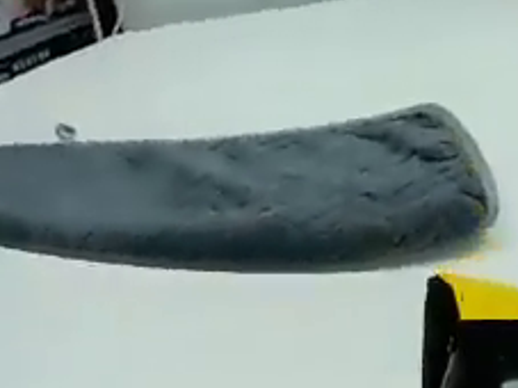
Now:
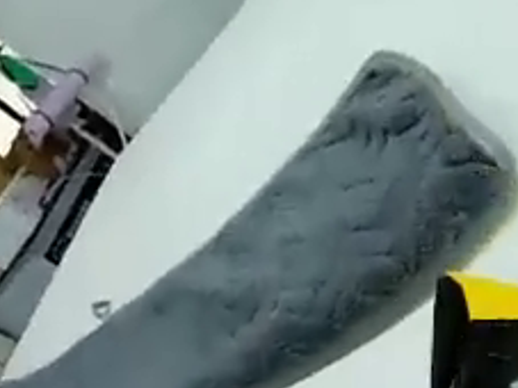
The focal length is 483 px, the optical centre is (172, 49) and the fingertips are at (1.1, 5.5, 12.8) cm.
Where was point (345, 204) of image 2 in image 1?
[358, 177]
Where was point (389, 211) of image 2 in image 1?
[398, 197]
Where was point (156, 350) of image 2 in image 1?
[115, 189]
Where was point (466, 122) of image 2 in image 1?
[484, 176]
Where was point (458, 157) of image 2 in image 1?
[471, 191]
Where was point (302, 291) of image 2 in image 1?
[297, 211]
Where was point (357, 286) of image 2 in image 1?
[350, 229]
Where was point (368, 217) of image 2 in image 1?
[379, 193]
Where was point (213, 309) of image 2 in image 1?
[199, 185]
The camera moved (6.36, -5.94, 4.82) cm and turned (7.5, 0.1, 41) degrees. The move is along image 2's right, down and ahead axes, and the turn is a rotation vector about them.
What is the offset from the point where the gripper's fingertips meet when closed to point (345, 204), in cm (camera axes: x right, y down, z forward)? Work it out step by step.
Same point in image 1: (358, 177)
Lens distortion: too large to triangulate
Estimated depth: about 21.8 cm
Right of the camera: about 8.5 cm
Down from the camera: about 7.6 cm
From the fingertips = (right, down, depth) - fingertips = (8.5, 7.6, 21.8) - (1.1, 5.5, 12.8) = (7.4, 2.1, 9.0) cm
Would closing now pinch that exact spot? no
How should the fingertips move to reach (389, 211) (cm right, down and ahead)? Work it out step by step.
Same point in image 1: (398, 197)
Lens distortion: too large to triangulate
Estimated depth: about 18.0 cm
Right of the camera: about 9.1 cm
Down from the camera: about 6.8 cm
From the fingertips = (right, down, depth) - fingertips = (9.1, 6.8, 18.0) - (1.1, 5.5, 12.8) = (8.0, 1.3, 5.2) cm
Would closing now pinch that exact spot? no
